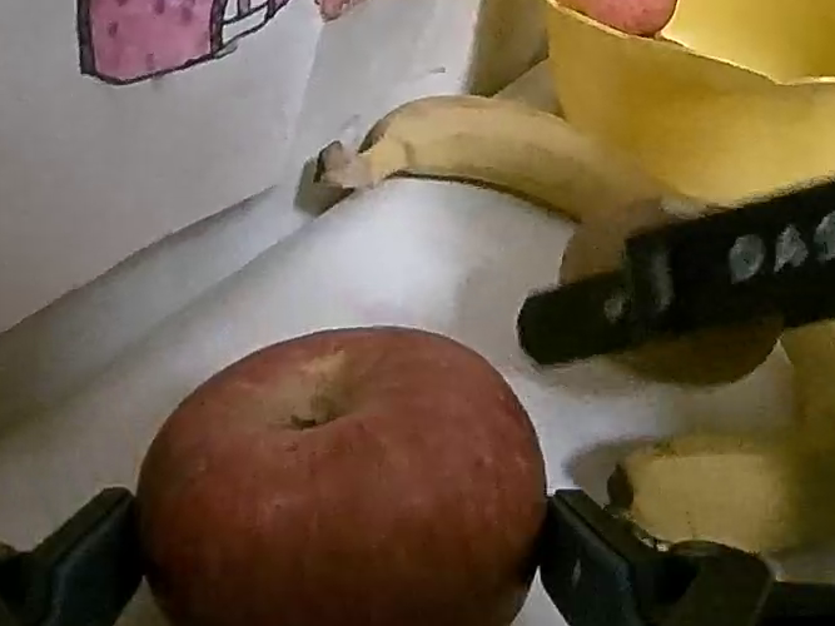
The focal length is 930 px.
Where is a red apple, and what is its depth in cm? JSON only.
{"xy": [343, 500], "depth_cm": 12.6}
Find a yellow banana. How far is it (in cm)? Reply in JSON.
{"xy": [803, 483], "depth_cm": 21.2}
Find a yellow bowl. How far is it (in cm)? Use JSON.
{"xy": [788, 48], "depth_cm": 46.6}
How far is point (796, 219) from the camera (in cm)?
14.0
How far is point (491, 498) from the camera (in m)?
0.132
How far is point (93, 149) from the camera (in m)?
0.172
